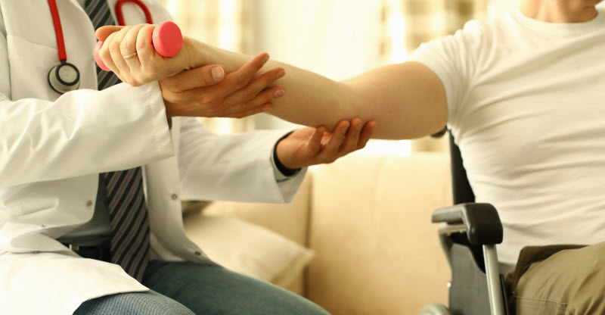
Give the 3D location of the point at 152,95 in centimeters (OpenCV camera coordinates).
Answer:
(-24, -10, 80)

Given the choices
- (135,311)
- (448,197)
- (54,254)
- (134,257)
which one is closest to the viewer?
(135,311)

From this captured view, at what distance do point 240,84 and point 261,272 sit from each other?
971 mm

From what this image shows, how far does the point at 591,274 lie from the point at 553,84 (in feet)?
1.50

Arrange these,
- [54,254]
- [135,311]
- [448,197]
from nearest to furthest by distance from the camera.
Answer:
1. [135,311]
2. [54,254]
3. [448,197]

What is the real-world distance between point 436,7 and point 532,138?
1242 mm

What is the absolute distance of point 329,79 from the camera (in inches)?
37.0

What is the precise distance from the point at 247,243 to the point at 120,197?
0.77m

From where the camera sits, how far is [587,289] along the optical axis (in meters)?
0.65

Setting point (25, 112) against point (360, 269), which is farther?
point (360, 269)

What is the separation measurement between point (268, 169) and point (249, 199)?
4.1 inches

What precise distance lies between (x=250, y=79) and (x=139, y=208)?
0.39 meters

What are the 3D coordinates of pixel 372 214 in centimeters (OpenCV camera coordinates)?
(26, 21, 187)

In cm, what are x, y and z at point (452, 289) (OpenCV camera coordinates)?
(30, 27, 102)

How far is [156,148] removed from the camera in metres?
0.82

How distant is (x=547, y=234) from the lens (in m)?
0.95

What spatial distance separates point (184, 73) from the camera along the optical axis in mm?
758

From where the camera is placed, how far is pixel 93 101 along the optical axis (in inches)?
31.2

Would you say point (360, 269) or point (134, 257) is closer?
point (134, 257)

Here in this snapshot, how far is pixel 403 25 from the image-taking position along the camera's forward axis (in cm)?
211

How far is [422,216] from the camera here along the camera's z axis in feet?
5.82

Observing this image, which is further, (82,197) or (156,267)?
(156,267)

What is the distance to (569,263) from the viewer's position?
72 centimetres
